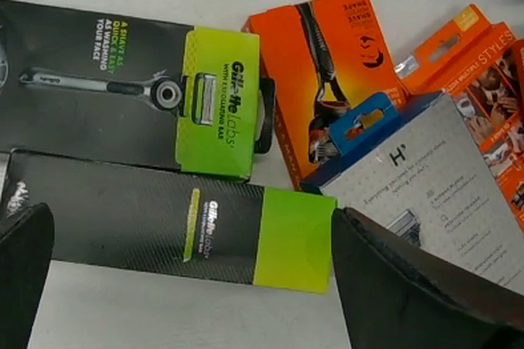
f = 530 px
Along where the gripper points, the separation between its tips and the black-and-lime box at x=136, y=219 is 6.7 cm.
Measured along the approach axis, the fingertips are short of the orange pack at x=325, y=52 by 22.3 cm.
The sideways correction needed to align the end effector with the orange pack at x=325, y=52 is 8.6 cm right.
The black-and-lime box at x=136, y=219 lies to the gripper's left.
